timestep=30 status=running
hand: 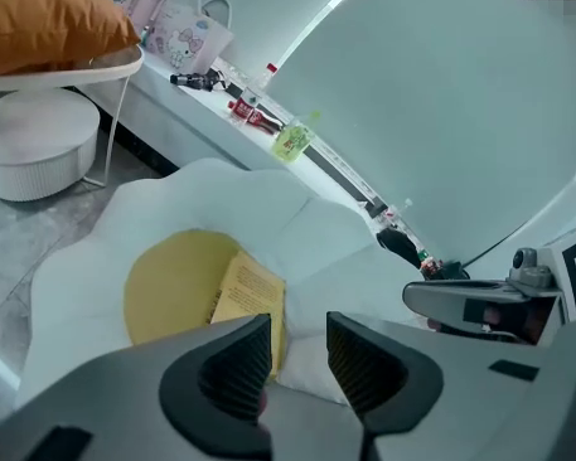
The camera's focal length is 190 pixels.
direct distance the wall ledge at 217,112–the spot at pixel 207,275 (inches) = 20.5
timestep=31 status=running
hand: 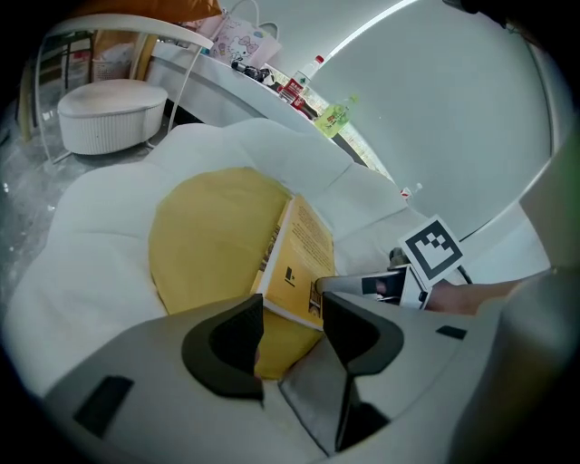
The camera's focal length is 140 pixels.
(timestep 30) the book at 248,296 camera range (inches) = 15.7
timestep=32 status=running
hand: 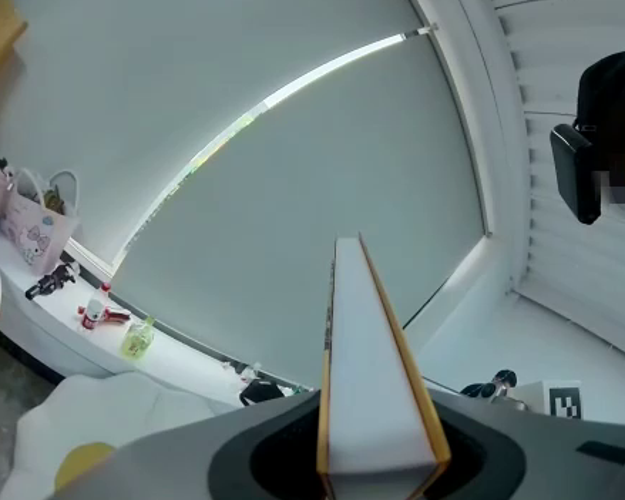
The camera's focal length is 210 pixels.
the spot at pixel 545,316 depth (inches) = 54.0
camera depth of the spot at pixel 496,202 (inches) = 54.7
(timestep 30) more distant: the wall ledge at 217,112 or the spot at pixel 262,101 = spot at pixel 262,101
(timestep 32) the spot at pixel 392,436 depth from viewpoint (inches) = 2.0
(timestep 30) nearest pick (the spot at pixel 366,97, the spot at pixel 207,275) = spot at pixel 207,275
